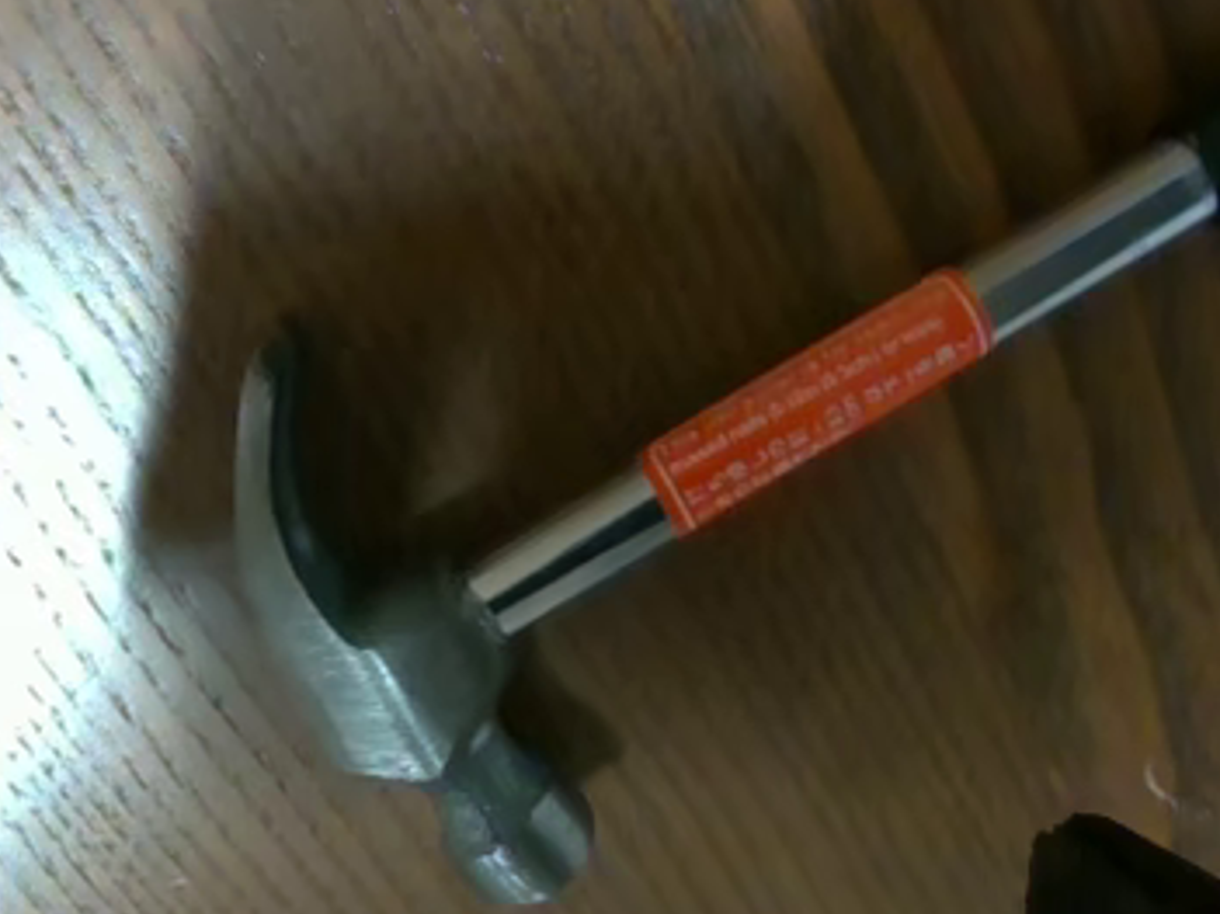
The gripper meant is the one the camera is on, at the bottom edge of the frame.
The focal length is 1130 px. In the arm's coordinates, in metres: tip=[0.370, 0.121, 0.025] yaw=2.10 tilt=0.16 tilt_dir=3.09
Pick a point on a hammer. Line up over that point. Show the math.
Hammer: pixel (387, 641)
Spot straight below the gripper: (457, 737)
Offset right in the picture ≈ -0.007 m
Offset up in the picture ≈ 0.011 m
Picture right, in the arm's axes = (cos(yaw), sin(yaw)) = (cos(2.10), sin(2.10)) = (-0.505, 0.863)
Picture up, in the arm's axes = (-sin(yaw), cos(yaw)) = (-0.863, -0.505)
Move = offset right × picture right + offset up × picture up = -0.007 × (-0.505, 0.863) + 0.011 × (-0.863, -0.505) = (-0.006, -0.012) m
Goal = tip + move = (0.370, 0.121) + (-0.006, -0.012) = (0.364, 0.109) m
Length of the move = √((-0.006)² + (-0.012)²) = 0.013 m
Lined up already (within 0.02 m)? 0.013 < 0.02, so yes
